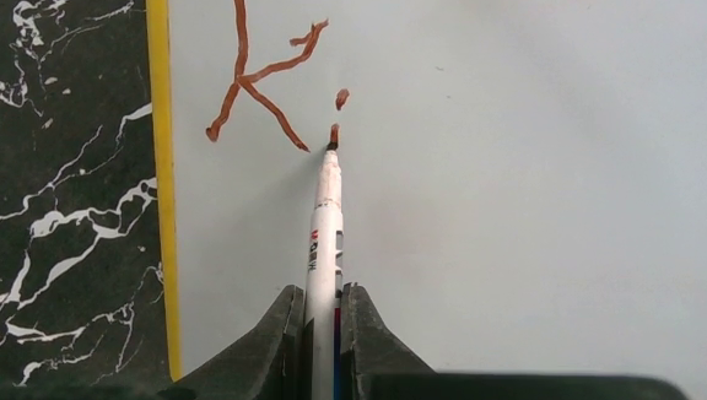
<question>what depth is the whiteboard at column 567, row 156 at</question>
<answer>approx. 19.5 cm</answer>
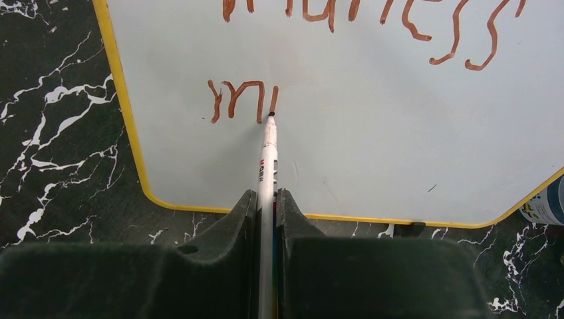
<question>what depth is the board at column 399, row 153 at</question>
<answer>approx. 22.0 cm</answer>
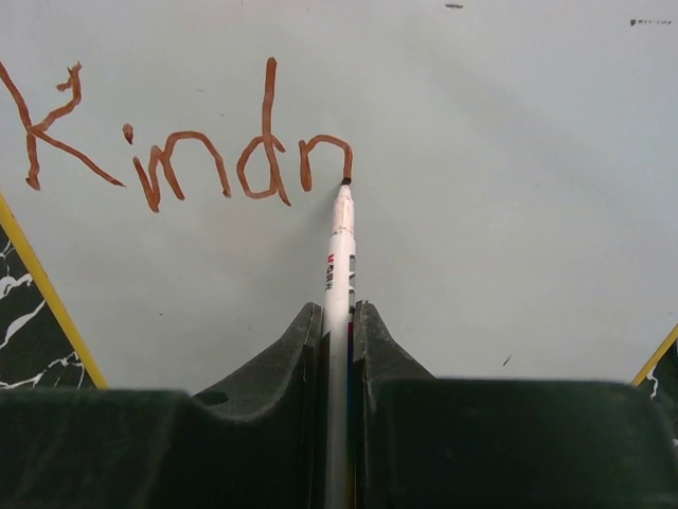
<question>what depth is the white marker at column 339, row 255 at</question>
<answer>approx. 15.6 cm</answer>
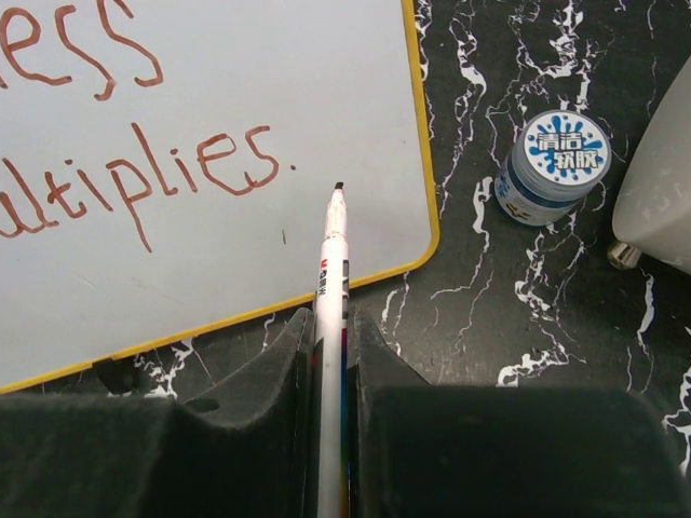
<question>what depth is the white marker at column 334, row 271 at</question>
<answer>approx. 15.2 cm</answer>
